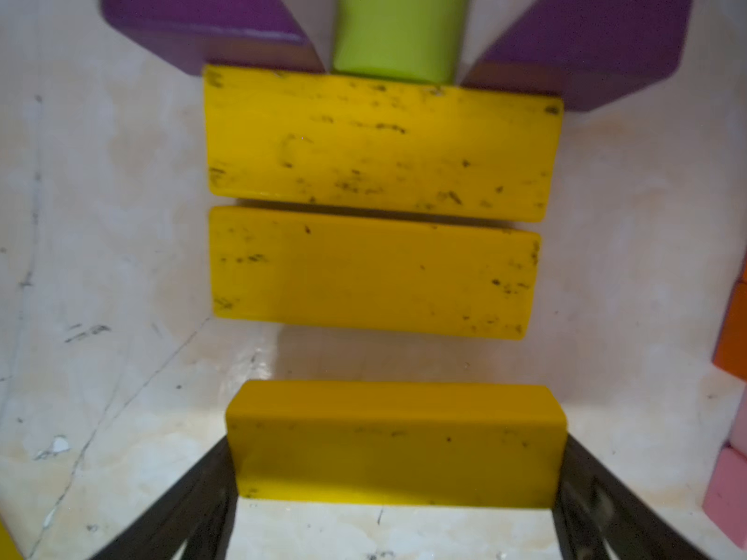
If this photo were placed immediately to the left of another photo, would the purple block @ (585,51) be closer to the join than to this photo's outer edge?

yes

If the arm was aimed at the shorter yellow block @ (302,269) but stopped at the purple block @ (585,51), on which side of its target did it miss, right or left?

right

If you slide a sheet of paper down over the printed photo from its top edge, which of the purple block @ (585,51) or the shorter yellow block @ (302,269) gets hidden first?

the purple block

